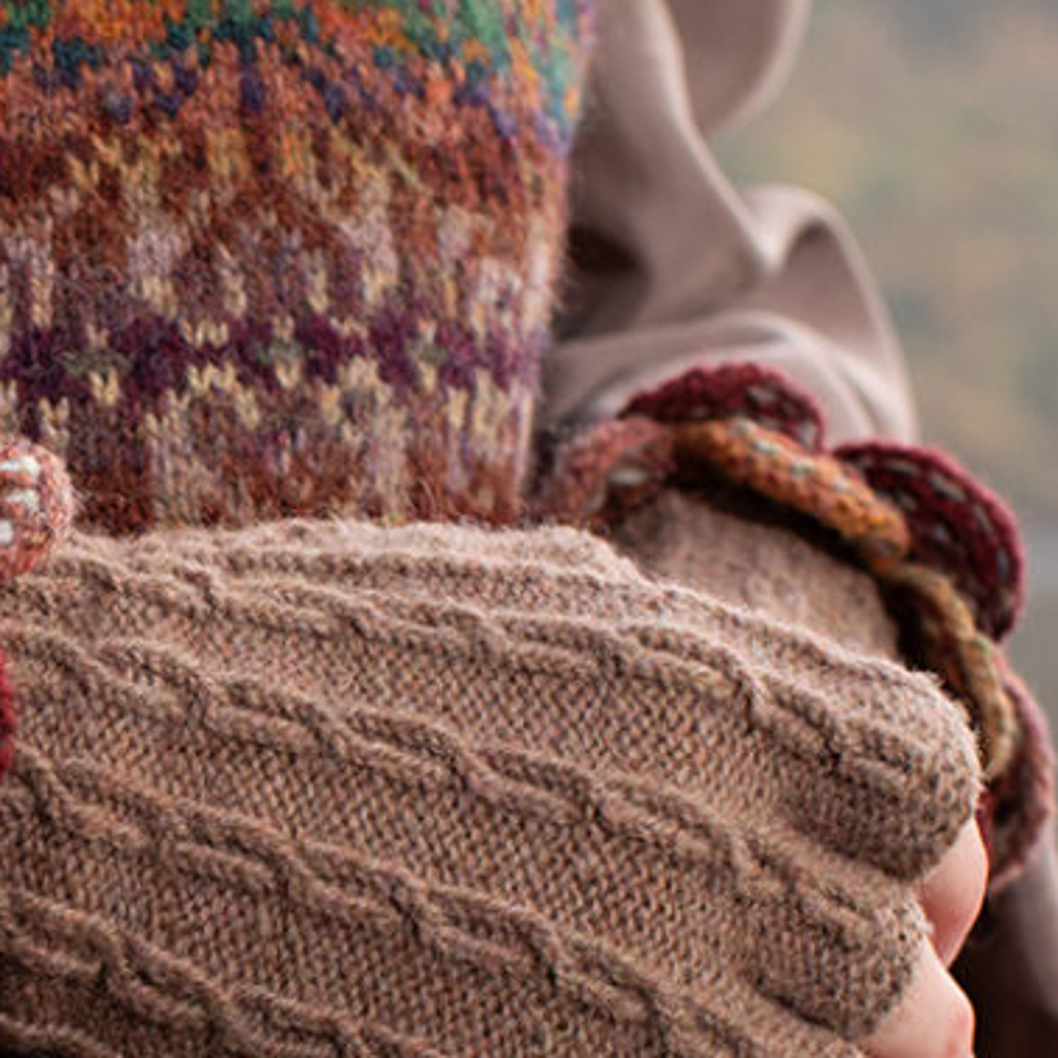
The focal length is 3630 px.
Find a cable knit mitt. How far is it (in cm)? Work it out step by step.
Pixel: (457, 877)
Opposite edges: (12, 759), (894, 995)
Size in pixels = sqrt((894 - 12)**2 + (995 - 759)**2) = 913 px
Actual size ~ 12.6 cm
Distance from the camera = focal length * actual size / size in pixels = 3630 * 12.6 / 913 = 50.1 cm
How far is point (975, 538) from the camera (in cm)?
60.9
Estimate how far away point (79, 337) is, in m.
0.540
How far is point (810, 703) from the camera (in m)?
0.503
